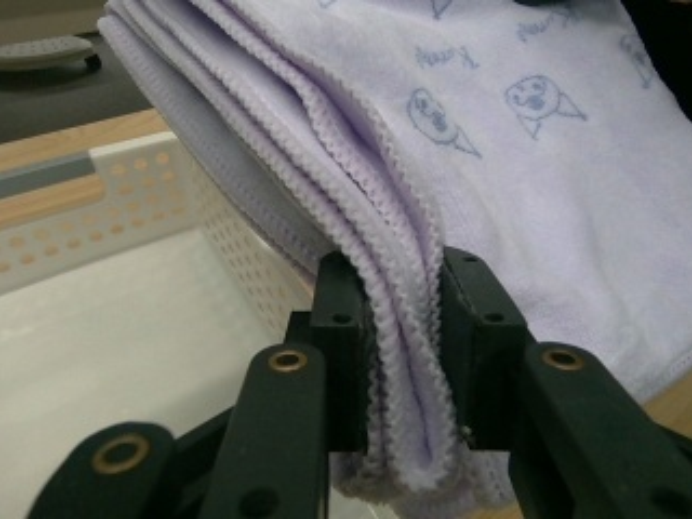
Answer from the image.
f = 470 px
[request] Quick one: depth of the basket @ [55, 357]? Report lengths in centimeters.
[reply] Roughly 29.5 centimeters.
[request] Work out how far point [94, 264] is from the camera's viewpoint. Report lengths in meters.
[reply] 0.346 meters or so.
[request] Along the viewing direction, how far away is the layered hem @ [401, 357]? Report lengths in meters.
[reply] Depth: 0.088 meters.
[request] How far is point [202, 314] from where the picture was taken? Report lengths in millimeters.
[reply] Maybe 323 millimeters.
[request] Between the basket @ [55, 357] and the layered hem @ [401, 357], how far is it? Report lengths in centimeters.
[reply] The distance is about 28.6 centimeters.
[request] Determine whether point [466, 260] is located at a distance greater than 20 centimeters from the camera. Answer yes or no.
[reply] No.
